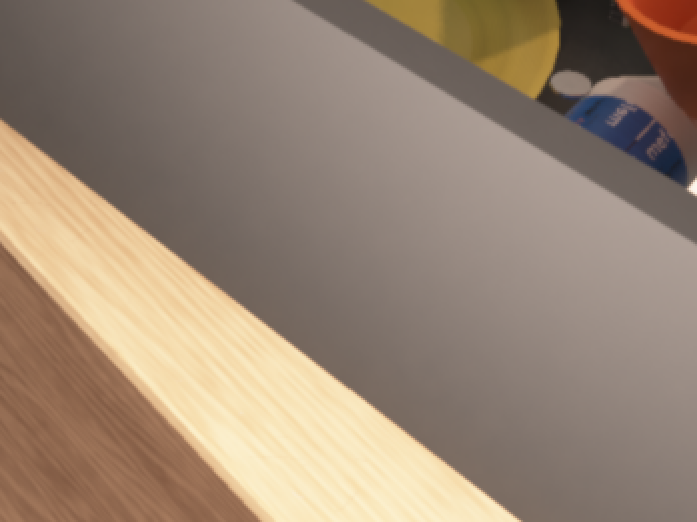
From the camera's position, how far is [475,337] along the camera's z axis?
33.8 centimetres

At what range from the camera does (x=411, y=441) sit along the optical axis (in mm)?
445

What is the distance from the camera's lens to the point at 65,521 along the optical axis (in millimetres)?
1126

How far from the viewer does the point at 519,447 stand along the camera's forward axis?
373 mm

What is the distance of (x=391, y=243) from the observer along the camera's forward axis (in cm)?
33.5
